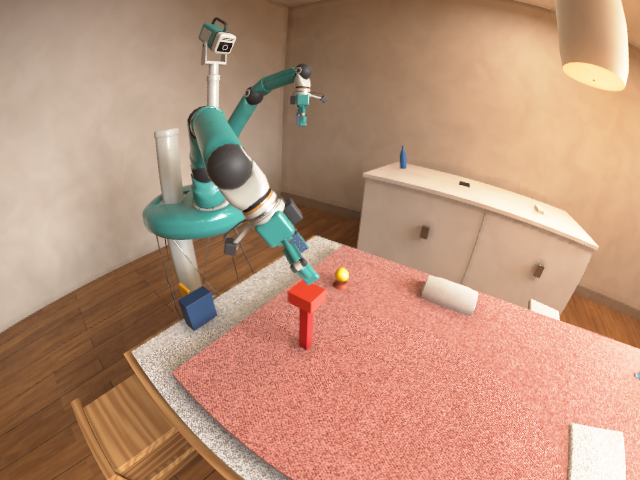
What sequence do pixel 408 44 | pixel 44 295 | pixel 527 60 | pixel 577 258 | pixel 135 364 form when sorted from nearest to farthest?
pixel 135 364
pixel 577 258
pixel 44 295
pixel 527 60
pixel 408 44

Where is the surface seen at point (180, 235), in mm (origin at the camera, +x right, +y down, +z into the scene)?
(-532, -17, 886)

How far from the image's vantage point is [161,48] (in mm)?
1645

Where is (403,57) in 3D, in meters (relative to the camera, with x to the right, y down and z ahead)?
(0.916, -2.003, 2.233)

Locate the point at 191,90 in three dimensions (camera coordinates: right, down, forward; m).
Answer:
(-1.334, -1.552, 2.133)

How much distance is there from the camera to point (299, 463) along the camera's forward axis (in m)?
0.335

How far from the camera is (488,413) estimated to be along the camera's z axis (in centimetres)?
39.6

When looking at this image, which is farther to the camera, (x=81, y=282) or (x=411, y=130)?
(x=411, y=130)

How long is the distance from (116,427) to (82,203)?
6.366ft

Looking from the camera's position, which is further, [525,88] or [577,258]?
[525,88]

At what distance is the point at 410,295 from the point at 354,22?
125.38 inches

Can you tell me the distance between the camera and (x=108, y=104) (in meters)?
1.480

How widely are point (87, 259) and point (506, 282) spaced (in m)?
3.601

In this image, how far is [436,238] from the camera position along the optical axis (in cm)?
181.5

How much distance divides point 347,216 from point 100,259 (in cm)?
296.9

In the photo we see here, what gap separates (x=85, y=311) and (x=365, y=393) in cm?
228.0

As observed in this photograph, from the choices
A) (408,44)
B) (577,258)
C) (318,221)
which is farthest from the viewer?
(318,221)

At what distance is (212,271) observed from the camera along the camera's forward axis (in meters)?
2.163

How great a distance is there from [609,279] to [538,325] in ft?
9.259

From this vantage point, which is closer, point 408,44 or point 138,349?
point 138,349

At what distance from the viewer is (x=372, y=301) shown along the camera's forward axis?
75.8 cm

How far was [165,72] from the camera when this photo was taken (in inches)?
71.14

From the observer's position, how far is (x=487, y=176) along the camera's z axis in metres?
2.255
